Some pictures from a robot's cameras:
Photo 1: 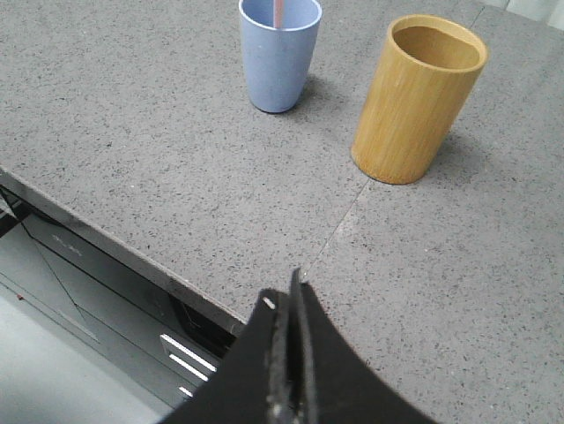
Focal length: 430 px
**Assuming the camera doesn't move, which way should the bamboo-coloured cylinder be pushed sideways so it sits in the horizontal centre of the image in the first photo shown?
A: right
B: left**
B: left

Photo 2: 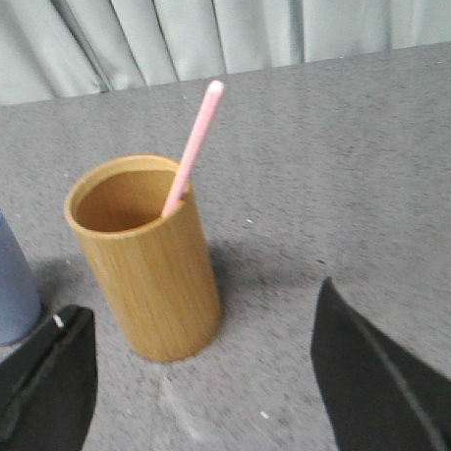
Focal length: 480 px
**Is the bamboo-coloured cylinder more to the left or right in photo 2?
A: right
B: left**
B: left

